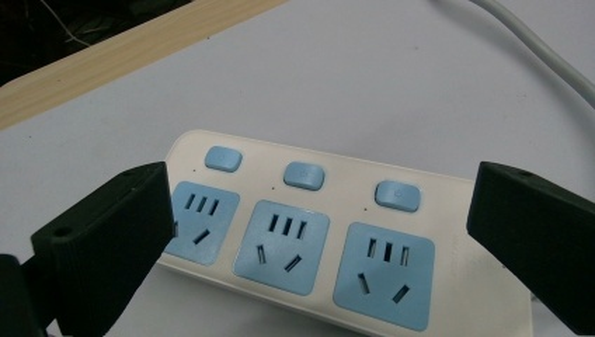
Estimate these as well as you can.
How much extra depth does the surface at (107, 18) have over the surface at (365, 66)? Give it in millimetres. Answer in JSON.

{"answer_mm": 1327}

Compared with the surface at (357, 270), is the surface at (214, 31) farther from the camera? Answer in JSON.

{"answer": true}

Which is farther from the spot the photo was taken from, the white power strip at (302, 238) or the surface at (533, 17)? Answer in JSON.

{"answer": "surface at (533, 17)"}

The surface at (86, 170) is how far from the camera? Give it in millimetres. Answer in JSON.

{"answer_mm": 200}

Give the 3D distance separating the surface at (214, 31) and the surface at (533, 17). Give it in millimetres. Answer in JSON.

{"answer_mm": 258}

is the surface at (117, 108) closer than 100 mm to the camera
Answer in JSON.

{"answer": false}

In three-dimensional space, how far apart are the surface at (365, 66) and the surface at (117, 108)? Give it in millimetres. Answer in JSON.

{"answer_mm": 184}

